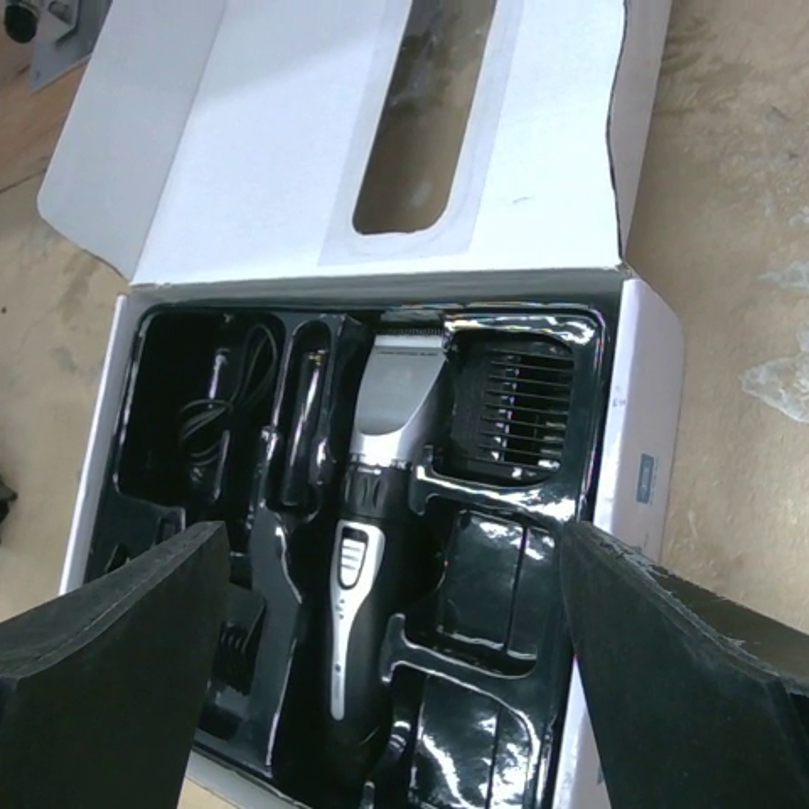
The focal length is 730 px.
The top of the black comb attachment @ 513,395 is 2.0 inches above the table.
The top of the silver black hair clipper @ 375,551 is 2.0 inches above the table.
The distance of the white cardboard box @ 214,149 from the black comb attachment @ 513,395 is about 8.6 inches.
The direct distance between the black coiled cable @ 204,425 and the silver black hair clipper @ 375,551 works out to 5.5 inches.
